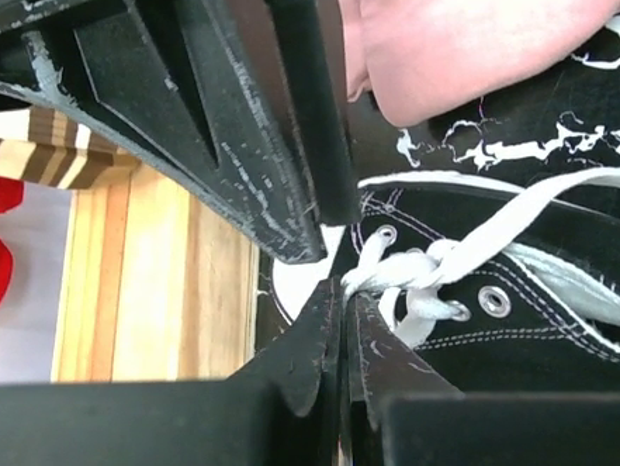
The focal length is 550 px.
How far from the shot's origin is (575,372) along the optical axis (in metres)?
0.134

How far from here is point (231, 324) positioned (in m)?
0.335

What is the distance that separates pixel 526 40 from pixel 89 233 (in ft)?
1.375

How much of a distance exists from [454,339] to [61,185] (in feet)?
1.315

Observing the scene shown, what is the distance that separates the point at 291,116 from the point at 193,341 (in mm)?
208

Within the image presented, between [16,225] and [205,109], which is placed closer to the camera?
[205,109]

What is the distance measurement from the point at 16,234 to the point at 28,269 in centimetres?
3.3

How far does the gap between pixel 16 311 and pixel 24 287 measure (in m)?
0.022

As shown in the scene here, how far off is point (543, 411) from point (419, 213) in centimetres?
18.3

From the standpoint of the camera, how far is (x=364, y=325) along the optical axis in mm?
107

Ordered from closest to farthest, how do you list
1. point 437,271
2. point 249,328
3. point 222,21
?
point 222,21
point 437,271
point 249,328

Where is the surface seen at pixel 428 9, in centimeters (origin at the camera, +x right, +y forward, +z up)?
(5.0, 22.9, 9.5)

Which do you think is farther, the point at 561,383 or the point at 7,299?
the point at 7,299

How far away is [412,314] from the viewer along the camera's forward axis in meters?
0.164

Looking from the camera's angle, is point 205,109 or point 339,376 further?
point 205,109

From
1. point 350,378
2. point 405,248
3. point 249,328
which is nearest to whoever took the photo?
point 350,378

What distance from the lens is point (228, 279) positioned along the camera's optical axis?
1.104ft

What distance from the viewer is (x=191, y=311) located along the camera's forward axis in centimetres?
32.0

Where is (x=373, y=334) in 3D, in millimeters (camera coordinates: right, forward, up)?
(12, 103, -19)

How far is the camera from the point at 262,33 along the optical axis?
0.437 feet

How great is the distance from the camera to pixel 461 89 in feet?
0.723

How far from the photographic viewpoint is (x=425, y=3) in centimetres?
23.1

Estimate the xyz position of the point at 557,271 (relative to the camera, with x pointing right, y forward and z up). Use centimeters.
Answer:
(6.1, 13.1, -0.9)
